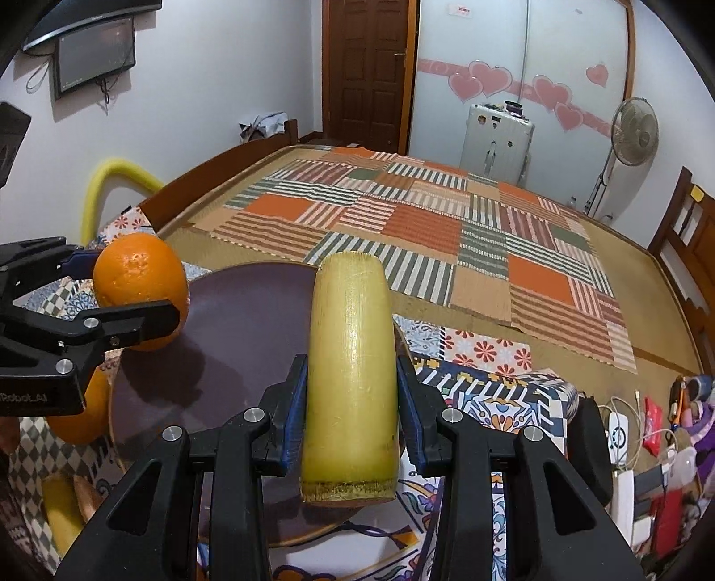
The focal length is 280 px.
The camera is separated from the point at x=350, y=224 by 64 centimetres.
The camera is separated from the point at x=260, y=187 by 80 centimetres.
The camera is separated from the point at x=384, y=248 by 57 centimetres.
The camera is separated from the point at x=538, y=364 by 38 centimetres.
